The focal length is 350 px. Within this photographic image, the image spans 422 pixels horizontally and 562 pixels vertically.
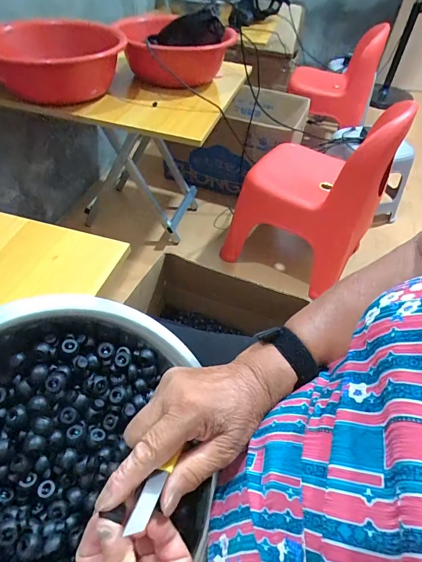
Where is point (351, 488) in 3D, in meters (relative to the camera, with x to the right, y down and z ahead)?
(0.069, 0.102, 0.173)

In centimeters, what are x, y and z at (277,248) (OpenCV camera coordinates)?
(22.3, -10.8, 118.8)

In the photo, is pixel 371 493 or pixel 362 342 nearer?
pixel 371 493

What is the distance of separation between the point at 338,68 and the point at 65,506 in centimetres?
214.8

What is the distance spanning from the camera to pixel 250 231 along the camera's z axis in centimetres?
112.3

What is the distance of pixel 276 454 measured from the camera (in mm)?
244

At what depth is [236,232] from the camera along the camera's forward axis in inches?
45.05

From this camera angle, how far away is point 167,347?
38.3 cm

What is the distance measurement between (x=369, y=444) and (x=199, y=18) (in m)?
0.900

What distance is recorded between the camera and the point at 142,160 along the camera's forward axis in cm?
145.1

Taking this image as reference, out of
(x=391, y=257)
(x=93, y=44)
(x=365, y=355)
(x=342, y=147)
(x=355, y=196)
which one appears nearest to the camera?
(x=365, y=355)

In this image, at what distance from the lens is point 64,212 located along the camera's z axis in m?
1.161

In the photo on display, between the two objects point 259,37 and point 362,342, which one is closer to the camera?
point 362,342

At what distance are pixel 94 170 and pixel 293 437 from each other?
1403 mm

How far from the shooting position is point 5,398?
1.015ft

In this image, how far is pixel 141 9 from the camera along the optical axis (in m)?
1.244

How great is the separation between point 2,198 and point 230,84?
693 mm

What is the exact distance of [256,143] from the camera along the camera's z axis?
123.4 centimetres

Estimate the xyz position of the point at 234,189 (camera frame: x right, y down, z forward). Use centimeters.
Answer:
(9.8, -37.6, 144.2)

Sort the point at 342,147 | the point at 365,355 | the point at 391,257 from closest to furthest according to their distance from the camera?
the point at 365,355, the point at 391,257, the point at 342,147

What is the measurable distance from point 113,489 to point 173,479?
4.1cm

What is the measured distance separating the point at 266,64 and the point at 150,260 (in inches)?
49.08

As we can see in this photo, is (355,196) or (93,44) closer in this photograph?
(93,44)
